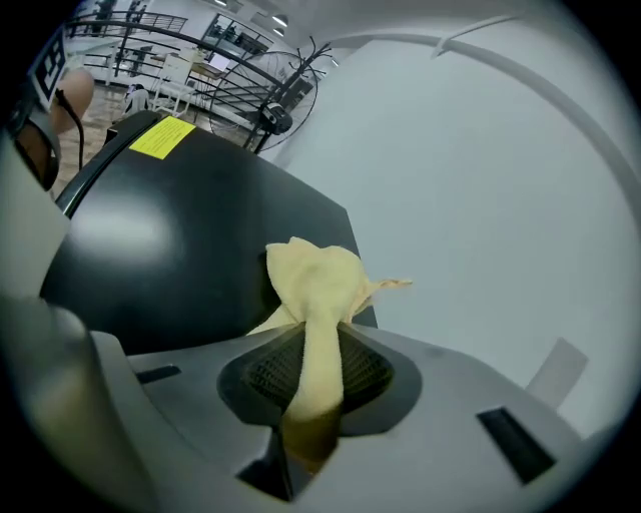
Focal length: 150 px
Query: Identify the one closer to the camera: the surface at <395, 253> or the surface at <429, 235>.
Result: The surface at <429, 235>
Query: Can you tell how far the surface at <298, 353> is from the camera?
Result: 3.8 in
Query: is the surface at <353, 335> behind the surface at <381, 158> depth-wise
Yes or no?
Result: No
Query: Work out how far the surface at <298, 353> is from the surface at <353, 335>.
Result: 1.6 in
